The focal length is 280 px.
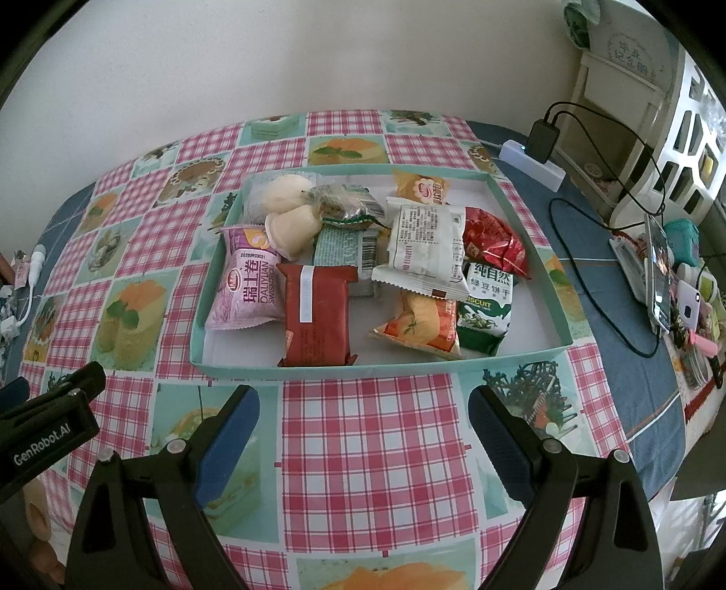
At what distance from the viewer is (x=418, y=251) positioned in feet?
0.594

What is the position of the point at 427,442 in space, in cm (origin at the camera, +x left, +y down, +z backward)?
(-4.5, 8.9, -17.2)

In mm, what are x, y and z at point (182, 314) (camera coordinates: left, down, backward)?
(169, 3, -223)

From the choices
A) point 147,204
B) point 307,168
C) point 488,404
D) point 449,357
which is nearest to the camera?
point 488,404

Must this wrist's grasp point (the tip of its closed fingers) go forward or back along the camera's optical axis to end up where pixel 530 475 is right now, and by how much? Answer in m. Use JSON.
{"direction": "back", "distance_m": 0.073}

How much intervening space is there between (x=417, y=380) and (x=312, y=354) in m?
0.078

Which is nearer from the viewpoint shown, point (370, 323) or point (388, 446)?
point (388, 446)

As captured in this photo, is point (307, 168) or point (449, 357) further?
point (307, 168)

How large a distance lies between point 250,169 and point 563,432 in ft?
1.572

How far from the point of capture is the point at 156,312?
0.734 ft

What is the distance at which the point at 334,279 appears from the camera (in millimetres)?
184

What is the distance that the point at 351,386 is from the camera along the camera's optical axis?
0.194 meters

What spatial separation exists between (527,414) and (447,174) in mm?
275

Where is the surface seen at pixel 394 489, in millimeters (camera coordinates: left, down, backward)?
(-21, 115, -154)

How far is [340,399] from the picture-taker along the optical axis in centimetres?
18.9

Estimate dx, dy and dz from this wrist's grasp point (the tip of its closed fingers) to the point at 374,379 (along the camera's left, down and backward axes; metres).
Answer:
(-0.007, 0.012, -0.068)

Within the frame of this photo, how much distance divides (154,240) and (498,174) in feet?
1.612

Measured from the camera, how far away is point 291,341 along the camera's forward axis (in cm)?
17.9

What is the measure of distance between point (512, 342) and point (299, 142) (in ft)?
1.313

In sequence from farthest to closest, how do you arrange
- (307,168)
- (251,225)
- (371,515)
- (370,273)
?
1. (307,168)
2. (251,225)
3. (370,273)
4. (371,515)

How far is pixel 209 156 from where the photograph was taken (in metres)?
0.367

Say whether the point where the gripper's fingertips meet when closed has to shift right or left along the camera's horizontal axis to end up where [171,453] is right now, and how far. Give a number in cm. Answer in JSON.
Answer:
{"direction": "left", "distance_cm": 5.5}

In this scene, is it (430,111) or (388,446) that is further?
(430,111)

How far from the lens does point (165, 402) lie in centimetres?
18.0

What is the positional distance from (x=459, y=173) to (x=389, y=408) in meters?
0.280

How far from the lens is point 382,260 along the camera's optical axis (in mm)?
218

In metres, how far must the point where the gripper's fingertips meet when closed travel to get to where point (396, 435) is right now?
0.070
